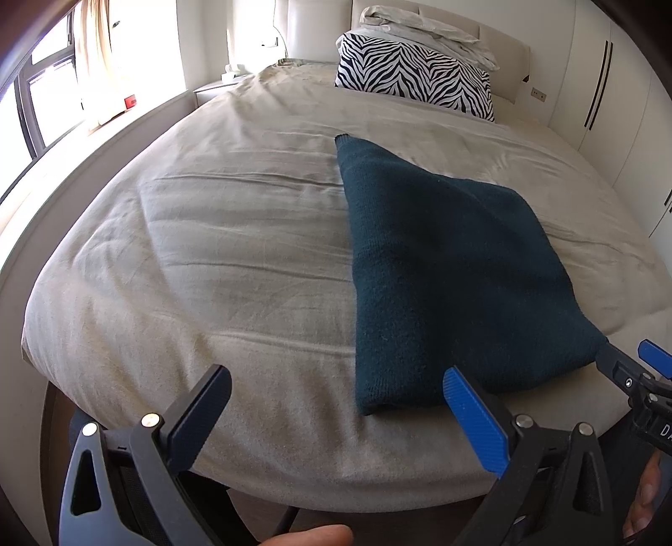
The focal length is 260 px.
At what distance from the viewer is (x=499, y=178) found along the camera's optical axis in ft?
1.112

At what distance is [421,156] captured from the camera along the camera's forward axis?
0.343 m

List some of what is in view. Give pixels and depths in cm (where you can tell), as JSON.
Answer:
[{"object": "bundled white duvet", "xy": [424, 31]}, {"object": "window ledge", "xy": [112, 139]}, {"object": "nightstand", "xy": [209, 90], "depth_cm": 112.0}, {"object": "beige bed", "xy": [219, 261], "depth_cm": 18.9}, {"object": "dark teal fleece garment", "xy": [444, 269], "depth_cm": 15.9}]

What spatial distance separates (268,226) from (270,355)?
0.118 m

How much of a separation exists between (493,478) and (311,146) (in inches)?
16.02

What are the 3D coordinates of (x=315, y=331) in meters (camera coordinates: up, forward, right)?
(-0.027, 0.162, -0.013)

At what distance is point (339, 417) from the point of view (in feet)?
0.428

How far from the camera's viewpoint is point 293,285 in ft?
0.596

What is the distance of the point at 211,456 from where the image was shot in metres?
0.108

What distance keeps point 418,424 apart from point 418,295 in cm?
7.6

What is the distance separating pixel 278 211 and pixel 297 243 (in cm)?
4.8

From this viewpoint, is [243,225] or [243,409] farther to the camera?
[243,225]

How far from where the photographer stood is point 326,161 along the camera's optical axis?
295 mm

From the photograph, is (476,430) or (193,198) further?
(193,198)

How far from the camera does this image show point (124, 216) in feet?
0.737

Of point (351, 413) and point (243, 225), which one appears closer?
point (351, 413)

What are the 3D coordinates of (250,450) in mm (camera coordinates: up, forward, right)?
(-87, 113, -46)

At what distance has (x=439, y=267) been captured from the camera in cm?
15.7
